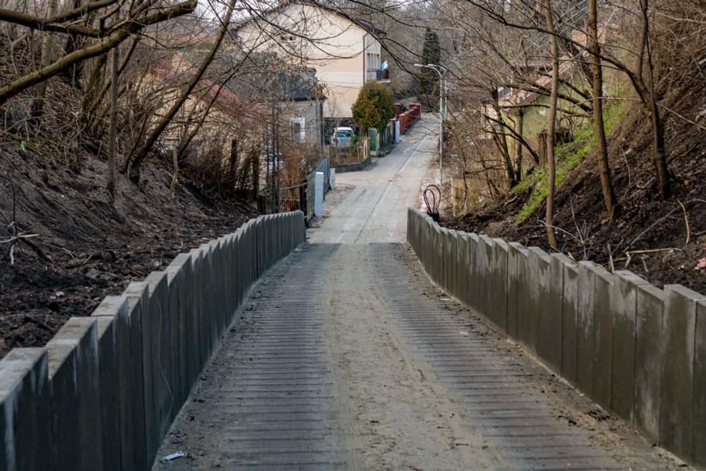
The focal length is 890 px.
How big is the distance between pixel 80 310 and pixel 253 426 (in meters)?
1.86

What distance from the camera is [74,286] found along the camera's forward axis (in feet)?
29.4

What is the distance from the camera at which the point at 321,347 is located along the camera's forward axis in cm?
1058

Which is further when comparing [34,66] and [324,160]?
[324,160]

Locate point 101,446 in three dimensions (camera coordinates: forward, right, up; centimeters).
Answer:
(448, -126, -106)

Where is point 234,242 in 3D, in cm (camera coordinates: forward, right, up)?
(1296, -173, -9)

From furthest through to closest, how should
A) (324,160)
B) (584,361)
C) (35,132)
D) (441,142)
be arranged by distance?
1. (324,160)
2. (441,142)
3. (35,132)
4. (584,361)

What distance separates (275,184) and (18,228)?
24.6 meters

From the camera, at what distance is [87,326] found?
14.4 feet

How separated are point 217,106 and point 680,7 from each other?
1384cm

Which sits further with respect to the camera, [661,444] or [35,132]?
[35,132]

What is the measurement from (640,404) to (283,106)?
2686 cm

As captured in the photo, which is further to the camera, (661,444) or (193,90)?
(193,90)

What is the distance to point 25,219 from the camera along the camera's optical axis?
40.1ft

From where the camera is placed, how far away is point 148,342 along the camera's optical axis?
5.94m

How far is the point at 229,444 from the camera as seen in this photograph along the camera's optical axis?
21.7 ft

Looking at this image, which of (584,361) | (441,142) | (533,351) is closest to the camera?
(584,361)

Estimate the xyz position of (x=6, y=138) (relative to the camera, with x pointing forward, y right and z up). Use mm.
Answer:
(14172, -5513, 1542)

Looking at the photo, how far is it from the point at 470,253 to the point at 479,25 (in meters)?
6.94

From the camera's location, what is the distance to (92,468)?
4.27 metres

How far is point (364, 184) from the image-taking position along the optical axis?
61656 mm

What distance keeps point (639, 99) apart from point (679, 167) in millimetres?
1665

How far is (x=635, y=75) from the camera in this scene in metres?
11.6
